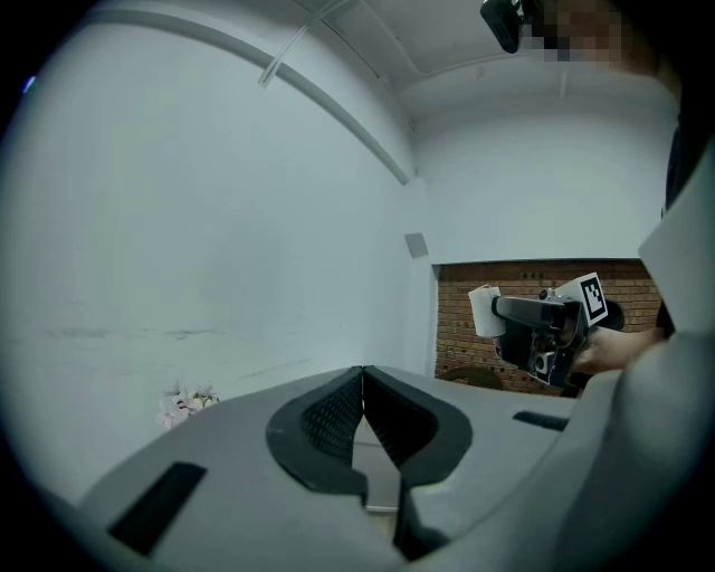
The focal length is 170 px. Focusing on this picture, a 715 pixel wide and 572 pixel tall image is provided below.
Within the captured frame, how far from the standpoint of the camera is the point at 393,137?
111.6cm

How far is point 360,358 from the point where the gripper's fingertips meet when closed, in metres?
0.821

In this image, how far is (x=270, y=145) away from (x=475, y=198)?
4.743 ft

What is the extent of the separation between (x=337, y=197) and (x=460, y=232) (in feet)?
3.381

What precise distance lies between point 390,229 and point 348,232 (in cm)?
44.6

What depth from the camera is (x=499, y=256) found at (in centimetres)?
103.1

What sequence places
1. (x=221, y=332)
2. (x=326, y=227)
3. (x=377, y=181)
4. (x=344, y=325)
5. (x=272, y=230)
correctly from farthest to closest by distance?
(x=377, y=181) → (x=344, y=325) → (x=326, y=227) → (x=272, y=230) → (x=221, y=332)

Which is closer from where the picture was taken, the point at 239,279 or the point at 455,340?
the point at 239,279

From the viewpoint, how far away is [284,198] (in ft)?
1.757

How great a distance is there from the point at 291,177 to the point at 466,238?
4.183 ft

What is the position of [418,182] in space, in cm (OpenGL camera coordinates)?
(51.6, 88.5, -128.9)

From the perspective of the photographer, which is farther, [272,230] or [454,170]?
[454,170]

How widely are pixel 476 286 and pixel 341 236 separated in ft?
3.943

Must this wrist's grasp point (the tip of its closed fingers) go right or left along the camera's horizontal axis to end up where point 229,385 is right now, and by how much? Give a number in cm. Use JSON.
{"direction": "left", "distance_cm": 39.1}

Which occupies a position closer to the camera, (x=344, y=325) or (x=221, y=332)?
(x=221, y=332)

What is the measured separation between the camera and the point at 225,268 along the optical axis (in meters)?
0.401

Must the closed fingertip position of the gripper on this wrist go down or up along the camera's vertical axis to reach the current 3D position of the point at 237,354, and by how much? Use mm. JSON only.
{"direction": "down", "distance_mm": 154}

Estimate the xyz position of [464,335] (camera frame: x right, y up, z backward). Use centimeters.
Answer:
(90.9, -44.2, -128.8)

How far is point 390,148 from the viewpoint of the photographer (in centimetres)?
105.7

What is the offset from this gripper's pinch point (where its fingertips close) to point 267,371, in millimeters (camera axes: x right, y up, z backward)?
(-309, -234, -373)

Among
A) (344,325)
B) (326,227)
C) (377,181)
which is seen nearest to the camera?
(326,227)

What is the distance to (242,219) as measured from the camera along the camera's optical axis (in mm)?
433

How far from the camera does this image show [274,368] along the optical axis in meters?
0.502

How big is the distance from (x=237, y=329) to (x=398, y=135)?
179.9 cm

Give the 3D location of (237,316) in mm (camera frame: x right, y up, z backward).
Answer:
(-352, -94, -425)

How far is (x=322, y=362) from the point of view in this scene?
0.661 meters

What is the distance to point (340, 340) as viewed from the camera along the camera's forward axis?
2.450ft
